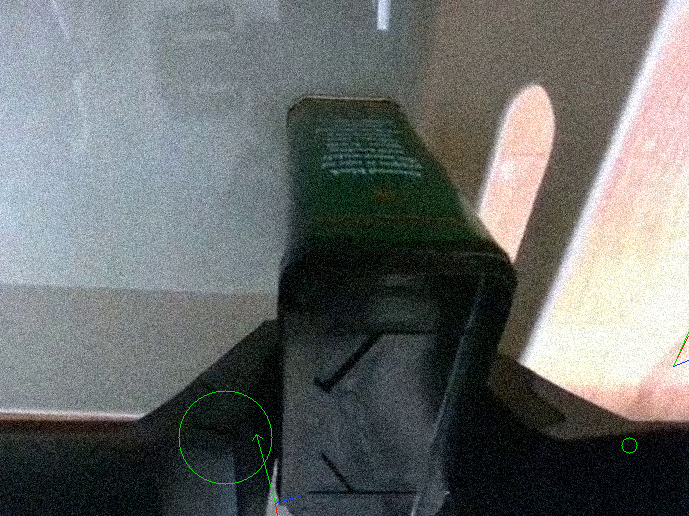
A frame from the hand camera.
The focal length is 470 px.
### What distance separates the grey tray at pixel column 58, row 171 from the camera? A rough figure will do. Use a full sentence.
The grey tray at pixel column 58, row 171 is at a depth of 145 millimetres.

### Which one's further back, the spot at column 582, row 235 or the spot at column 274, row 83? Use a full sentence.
Ranking the spot at column 582, row 235 and the spot at column 274, row 83 by depth, the farther comes out as the spot at column 582, row 235.

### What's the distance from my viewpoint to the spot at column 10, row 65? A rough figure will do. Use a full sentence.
The spot at column 10, row 65 lies at roughly 127 millimetres from the camera.

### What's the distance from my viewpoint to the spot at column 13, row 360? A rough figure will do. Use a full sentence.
From the lens, the spot at column 13, row 360 is about 141 millimetres away.

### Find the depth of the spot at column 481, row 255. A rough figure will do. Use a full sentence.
The spot at column 481, row 255 appears at a camera distance of 64 millimetres.

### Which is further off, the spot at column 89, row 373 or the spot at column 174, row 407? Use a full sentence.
Seen from the camera, of the spot at column 89, row 373 and the spot at column 174, row 407 the further one is the spot at column 89, row 373.

